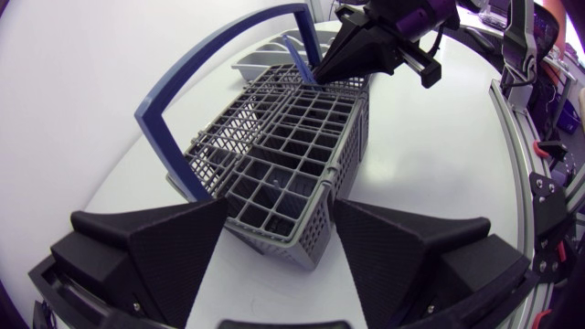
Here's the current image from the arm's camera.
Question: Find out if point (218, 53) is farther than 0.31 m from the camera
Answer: Yes.

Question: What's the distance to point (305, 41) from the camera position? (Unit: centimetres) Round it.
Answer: 22 cm.

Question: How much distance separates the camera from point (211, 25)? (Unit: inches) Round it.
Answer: 26 in.

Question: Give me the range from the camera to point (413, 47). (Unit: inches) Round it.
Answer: 6 in.

